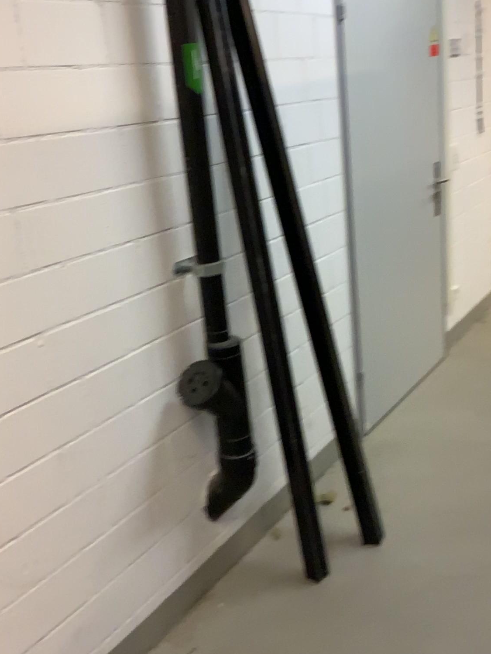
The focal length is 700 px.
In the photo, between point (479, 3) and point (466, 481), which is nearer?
point (466, 481)

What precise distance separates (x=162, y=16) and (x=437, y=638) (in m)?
1.89

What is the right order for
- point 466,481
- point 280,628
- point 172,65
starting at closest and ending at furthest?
point 172,65
point 280,628
point 466,481

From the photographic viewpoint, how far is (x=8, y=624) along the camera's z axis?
1.67 metres

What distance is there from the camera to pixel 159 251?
1.96m

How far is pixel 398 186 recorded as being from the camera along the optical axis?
10.5 ft

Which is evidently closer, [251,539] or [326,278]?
[251,539]

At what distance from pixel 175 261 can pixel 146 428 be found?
0.48 meters

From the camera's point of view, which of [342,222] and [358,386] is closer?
[342,222]

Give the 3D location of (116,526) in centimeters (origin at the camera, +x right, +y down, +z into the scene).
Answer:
(-35, 54, 194)

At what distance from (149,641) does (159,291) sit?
103 cm

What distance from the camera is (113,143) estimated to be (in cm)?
177

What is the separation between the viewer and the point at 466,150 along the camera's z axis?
3.93m

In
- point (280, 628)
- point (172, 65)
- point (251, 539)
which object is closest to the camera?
point (172, 65)

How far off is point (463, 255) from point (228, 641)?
2.67 meters

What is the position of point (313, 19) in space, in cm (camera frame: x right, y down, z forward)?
(25, -112, 249)

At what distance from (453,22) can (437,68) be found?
33 centimetres

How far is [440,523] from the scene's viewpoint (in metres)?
2.52

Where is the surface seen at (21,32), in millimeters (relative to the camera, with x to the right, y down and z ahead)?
(-488, -642, 1510)

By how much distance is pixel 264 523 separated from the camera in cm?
257

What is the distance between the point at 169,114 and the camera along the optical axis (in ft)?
6.28

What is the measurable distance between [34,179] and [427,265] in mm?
2457

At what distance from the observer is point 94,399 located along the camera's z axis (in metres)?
1.81
